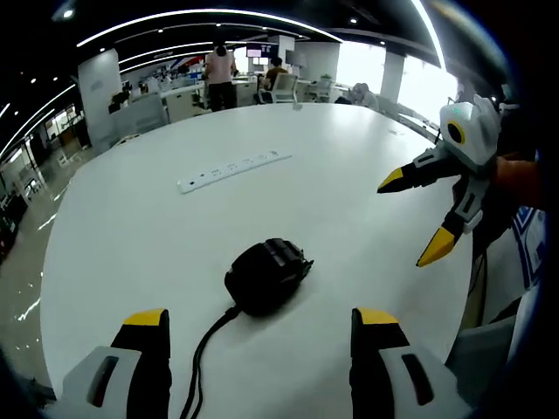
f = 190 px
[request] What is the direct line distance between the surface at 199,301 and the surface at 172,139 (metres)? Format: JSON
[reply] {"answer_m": 0.606}
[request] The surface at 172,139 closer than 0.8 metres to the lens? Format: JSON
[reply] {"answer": true}
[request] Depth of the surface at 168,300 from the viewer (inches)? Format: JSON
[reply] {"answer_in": 8.2}
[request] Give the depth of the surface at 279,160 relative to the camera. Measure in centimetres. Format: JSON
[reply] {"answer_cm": 45.6}
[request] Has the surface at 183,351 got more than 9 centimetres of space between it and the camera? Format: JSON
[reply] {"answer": true}
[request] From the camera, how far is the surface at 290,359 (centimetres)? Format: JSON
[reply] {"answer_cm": 16.8}
